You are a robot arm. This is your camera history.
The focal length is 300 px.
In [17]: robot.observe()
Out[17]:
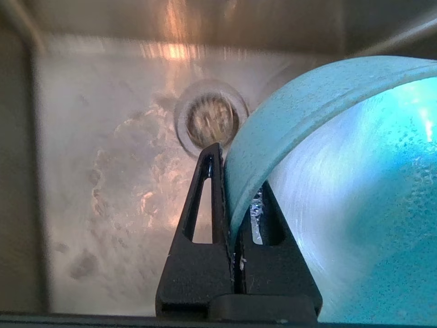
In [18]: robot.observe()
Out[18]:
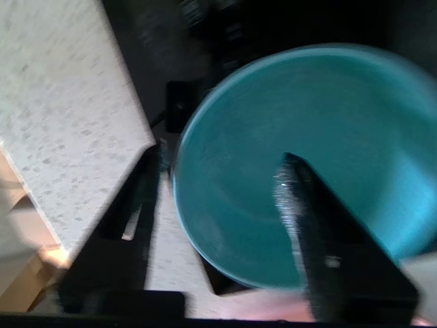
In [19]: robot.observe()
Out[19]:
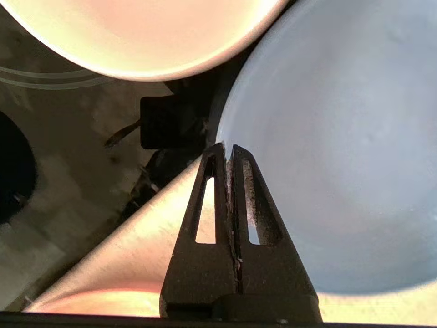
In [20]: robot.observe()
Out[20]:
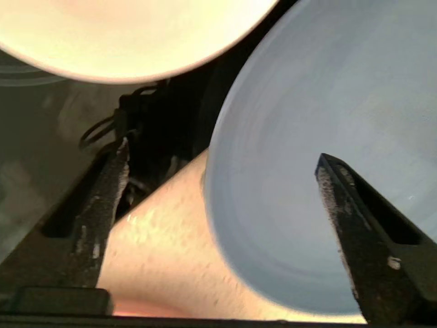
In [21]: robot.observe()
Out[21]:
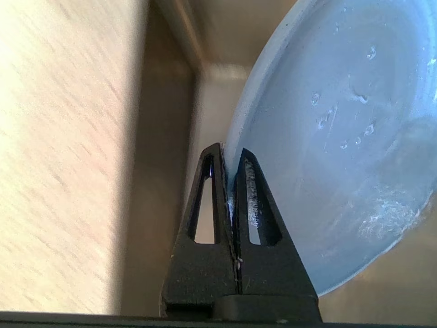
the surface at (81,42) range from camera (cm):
17.8
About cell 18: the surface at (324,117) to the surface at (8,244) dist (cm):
164.1
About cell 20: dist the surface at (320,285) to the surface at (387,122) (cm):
11.5
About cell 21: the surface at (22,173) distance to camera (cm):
18.4
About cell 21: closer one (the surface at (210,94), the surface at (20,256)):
surface at (20,256)
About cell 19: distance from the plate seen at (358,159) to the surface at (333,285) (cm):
8.3
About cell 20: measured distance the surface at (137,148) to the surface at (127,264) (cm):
7.8
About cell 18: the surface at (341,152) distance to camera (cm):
18.5
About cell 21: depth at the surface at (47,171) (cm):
18.3
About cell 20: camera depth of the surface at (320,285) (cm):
20.7
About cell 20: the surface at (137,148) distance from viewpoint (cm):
16.0
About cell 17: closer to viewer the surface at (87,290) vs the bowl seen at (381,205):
bowl seen at (381,205)
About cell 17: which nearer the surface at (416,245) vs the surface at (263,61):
surface at (416,245)
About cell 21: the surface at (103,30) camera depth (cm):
17.7
